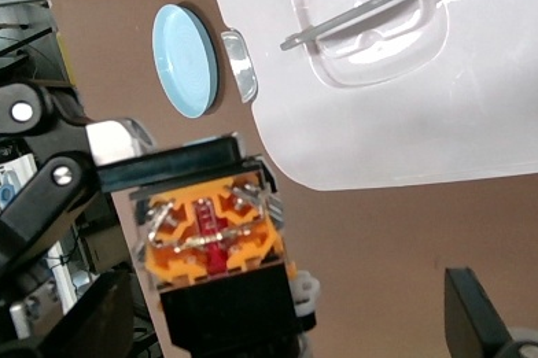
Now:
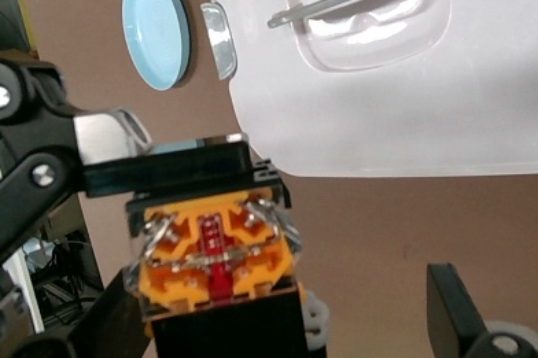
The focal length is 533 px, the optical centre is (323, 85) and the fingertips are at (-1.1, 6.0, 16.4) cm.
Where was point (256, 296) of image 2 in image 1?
[247, 269]
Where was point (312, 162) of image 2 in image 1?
[332, 175]
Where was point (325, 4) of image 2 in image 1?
[333, 24]
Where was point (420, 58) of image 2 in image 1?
[424, 69]
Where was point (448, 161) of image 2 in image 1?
[457, 165]
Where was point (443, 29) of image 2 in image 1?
[443, 40]
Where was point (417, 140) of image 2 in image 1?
[428, 147]
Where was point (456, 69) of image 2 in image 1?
[457, 77]
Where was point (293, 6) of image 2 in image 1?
[304, 28]
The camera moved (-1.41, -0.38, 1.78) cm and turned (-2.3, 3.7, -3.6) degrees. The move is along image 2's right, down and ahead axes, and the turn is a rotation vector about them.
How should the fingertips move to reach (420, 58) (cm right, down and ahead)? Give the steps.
In image 1: (424, 69)
Lens distortion: small
Corrected for the turn = (424, 69) rotated by (2.3, -3.7, 3.6) degrees = (390, 53)
Disparity in x = 390 - 420 = -30 px
Pixels from centre = 390 - 323 = 67 px
Depth = (focal length × move right - pixels from centre × move ahead) / disparity = (533 × (-1.41) - 67 × 1.78) / (-30) = (-751.53 - 119.26) / (-30) = -870.79 / (-30) = 29.0 cm
Right of the camera = (x - centre x) × depth / focal length = (420 - 323) × 29.0 / 533 = 5.3 cm
Down from the camera = (y - centre y) × depth / focal length = (58 - 85) × 29.0 / 533 = -1.5 cm
From the fingertips = (right, down, depth) - fingertips = (5.3, -1.5, 29.0) - (-1.1, 6.0, 16.4) = (6.4, -7.5, 12.6) cm
Between the fingers? no
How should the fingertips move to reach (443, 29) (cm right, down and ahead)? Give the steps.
In image 1: (443, 40)
Lens distortion: small
Corrected for the turn = (443, 40) rotated by (2.3, -3.7, 3.6) degrees = (411, 26)
Disparity in x = 411 - 443 = -32 px
Pixels from centre = 411 - 323 = 88 px
Depth = (focal length × move right - pixels from centre × move ahead) / disparity = (533 × (-1.41) - 88 × 1.78) / (-32) = (-751.53 - 156.64) / (-32) = -908.17 / (-32) = 28.4 cm
Right of the camera = (x - centre x) × depth / focal length = (443 - 323) × 28.4 / 533 = 6.4 cm
Down from the camera = (y - centre y) × depth / focal length = (29 - 85) × 28.4 / 533 = -3.0 cm
From the fingertips = (right, down, depth) - fingertips = (6.4, -3.0, 28.4) - (-1.1, 6.0, 16.4) = (7.5, -9.0, 12.0) cm
Between the fingers? no
